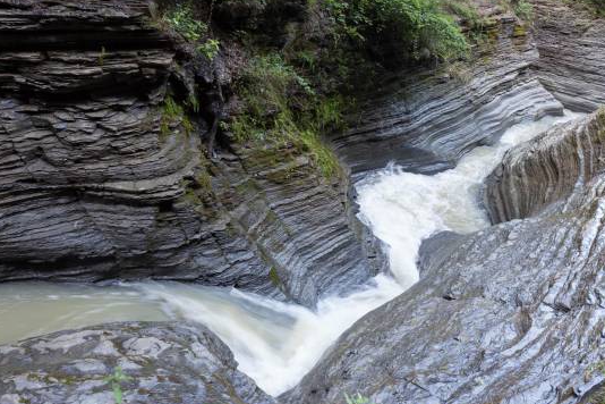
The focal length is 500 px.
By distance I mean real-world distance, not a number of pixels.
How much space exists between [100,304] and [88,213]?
1.01 metres

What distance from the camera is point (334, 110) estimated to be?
9.33m

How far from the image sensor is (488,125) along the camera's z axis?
12232mm

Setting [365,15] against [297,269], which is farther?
[365,15]

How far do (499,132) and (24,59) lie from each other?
1067 cm

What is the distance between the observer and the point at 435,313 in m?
5.22

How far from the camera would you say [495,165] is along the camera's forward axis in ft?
35.8

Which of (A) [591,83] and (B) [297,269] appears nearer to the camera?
(B) [297,269]

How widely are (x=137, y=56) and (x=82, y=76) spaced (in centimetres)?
63

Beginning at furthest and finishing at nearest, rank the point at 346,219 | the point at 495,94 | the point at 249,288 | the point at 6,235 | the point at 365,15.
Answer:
the point at 495,94
the point at 365,15
the point at 346,219
the point at 249,288
the point at 6,235

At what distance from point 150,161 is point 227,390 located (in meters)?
2.83

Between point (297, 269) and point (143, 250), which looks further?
point (297, 269)

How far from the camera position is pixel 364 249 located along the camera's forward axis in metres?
7.83

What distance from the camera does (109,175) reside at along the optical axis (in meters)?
5.48

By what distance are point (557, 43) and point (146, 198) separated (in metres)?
14.1

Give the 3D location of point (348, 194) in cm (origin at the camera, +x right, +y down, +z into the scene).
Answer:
(79, -13, 868)

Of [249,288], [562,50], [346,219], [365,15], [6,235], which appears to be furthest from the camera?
[562,50]

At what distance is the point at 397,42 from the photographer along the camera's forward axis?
9859mm

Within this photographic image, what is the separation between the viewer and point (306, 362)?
222 inches

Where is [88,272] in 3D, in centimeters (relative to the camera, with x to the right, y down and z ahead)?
(-242, 80, 569)

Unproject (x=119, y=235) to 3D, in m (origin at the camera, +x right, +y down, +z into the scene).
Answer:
(-2.06, 0.38, 5.66)

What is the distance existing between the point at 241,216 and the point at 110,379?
3.38m

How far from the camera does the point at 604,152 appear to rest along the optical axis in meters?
7.57
